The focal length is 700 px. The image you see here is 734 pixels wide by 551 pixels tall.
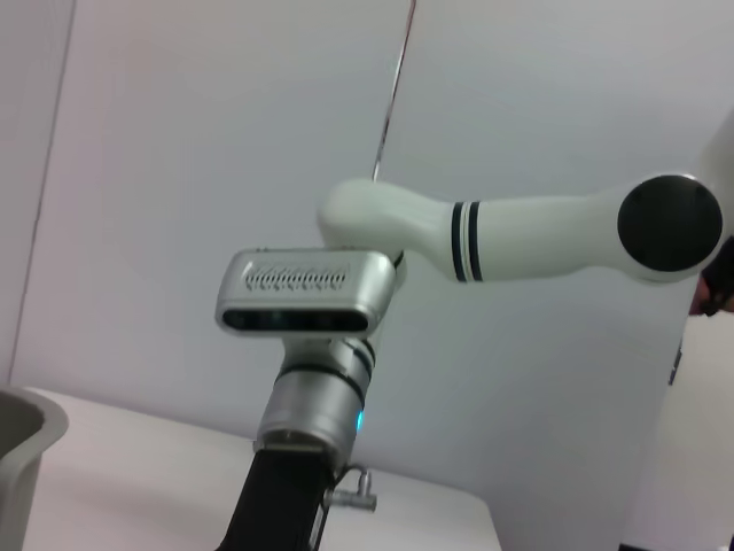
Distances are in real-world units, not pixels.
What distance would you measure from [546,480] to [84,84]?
72.3cm

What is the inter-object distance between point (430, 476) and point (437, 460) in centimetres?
2.2

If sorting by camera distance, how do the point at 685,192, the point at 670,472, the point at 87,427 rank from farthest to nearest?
the point at 670,472 → the point at 87,427 → the point at 685,192

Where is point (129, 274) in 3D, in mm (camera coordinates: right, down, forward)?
(-277, -7, 843)

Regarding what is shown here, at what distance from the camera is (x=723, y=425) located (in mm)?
2130

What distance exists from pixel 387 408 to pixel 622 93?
0.46 metres

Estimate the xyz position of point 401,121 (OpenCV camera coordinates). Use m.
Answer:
(0.049, -0.186, 0.817)

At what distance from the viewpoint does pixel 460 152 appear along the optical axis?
2.691ft

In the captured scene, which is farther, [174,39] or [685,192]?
[174,39]

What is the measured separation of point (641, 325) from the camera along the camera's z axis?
0.84m

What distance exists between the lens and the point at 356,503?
0.72 m

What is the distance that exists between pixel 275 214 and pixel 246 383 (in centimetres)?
21.0

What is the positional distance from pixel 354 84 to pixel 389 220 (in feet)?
1.09

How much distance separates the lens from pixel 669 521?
216.9cm

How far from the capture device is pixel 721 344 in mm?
2095

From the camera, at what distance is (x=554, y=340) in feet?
2.76

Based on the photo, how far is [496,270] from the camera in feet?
1.75

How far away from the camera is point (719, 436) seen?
7.007 ft

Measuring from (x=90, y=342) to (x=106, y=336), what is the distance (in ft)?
0.07

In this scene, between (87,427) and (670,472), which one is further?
(670,472)

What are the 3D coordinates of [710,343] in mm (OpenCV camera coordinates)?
(1041, 188, 2095)

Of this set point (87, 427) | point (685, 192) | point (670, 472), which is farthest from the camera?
point (670, 472)

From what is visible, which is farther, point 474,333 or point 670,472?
point 670,472
